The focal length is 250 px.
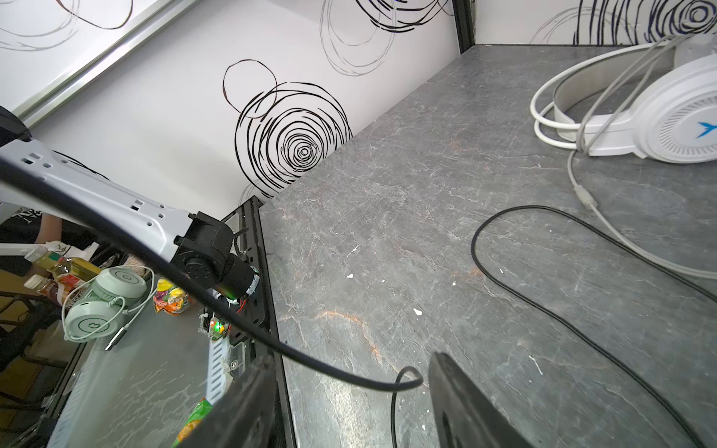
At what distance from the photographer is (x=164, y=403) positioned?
1.291ft

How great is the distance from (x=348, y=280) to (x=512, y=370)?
21.6 cm

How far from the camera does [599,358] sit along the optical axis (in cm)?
20.7

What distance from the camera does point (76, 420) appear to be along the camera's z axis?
0.468 meters

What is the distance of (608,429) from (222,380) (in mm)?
422

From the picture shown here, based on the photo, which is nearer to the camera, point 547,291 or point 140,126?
point 547,291

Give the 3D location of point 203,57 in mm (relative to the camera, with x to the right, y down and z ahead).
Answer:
(-314, -330, 535)

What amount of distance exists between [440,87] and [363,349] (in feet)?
1.907

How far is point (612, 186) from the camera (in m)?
0.286

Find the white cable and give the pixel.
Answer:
(574,182)

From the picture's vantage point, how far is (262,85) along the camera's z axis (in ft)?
1.960

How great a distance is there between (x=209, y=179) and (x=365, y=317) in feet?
1.821

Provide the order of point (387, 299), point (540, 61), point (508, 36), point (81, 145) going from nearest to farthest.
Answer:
1. point (387, 299)
2. point (540, 61)
3. point (81, 145)
4. point (508, 36)

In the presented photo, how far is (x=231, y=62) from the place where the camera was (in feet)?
1.823

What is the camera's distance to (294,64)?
601 mm

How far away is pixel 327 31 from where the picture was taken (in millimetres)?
593

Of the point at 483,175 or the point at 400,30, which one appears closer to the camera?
the point at 483,175

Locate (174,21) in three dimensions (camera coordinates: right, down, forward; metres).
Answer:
(-0.340, -0.363, 0.483)
